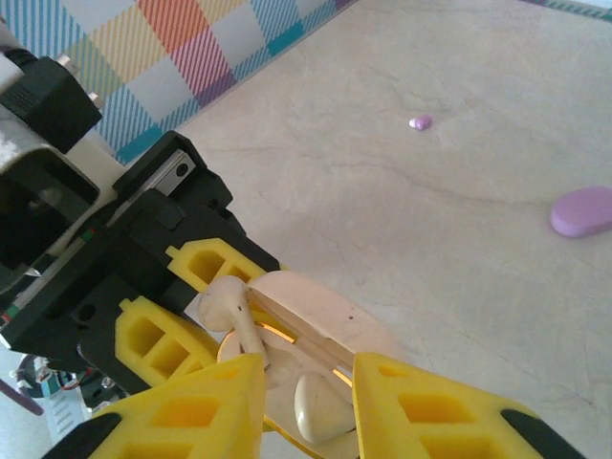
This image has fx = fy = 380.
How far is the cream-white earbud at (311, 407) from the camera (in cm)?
10.1
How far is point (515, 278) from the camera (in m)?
0.352
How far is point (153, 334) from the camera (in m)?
0.126
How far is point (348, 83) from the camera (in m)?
0.572
